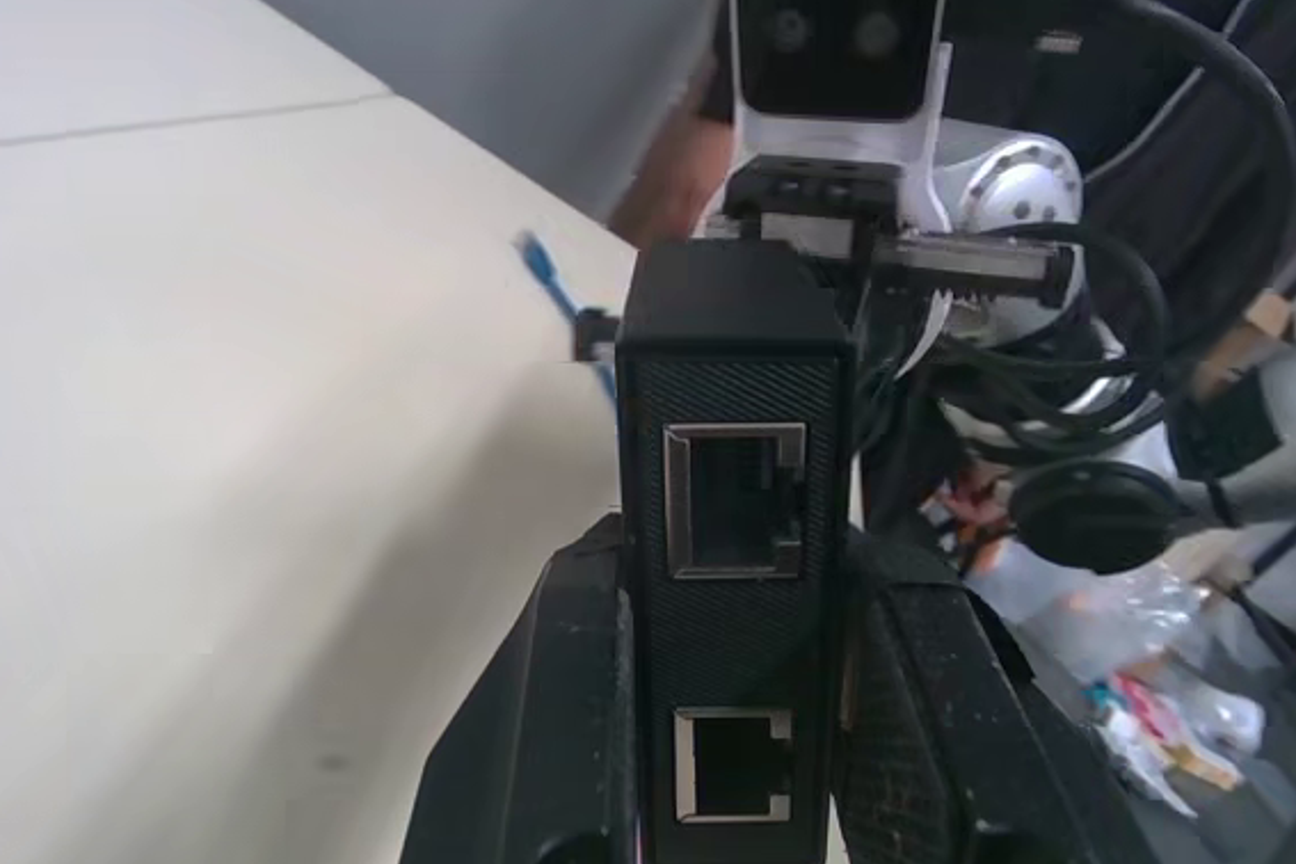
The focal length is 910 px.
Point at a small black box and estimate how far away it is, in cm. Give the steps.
Position in the image: (734, 355)
Endpoints: (629, 556), (840, 556)
Apparent size = 840 - 629 = 211 px
Physical size ≈ 1.9 cm
Distance = focal length * physical size / apparent size = 910 * 1.9 / 211 = 8.2 cm
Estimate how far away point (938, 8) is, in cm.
16.4
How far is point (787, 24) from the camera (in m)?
0.171
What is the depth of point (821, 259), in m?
0.187
